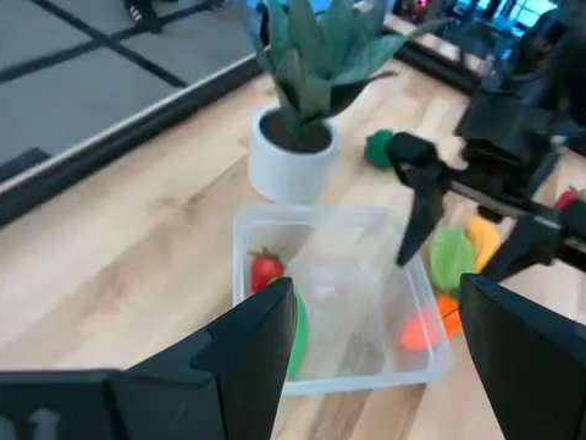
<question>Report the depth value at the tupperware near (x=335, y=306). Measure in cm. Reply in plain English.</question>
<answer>Relative to the camera, the tupperware near (x=335, y=306) sits at a depth of 39.4 cm.</answer>
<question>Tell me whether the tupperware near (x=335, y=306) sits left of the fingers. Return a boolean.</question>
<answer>true</answer>
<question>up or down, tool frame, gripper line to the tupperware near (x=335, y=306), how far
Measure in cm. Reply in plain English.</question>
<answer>The gripper's vertical error to the tupperware near (x=335, y=306), expressed in its own frame, is 15.5 cm down.</answer>
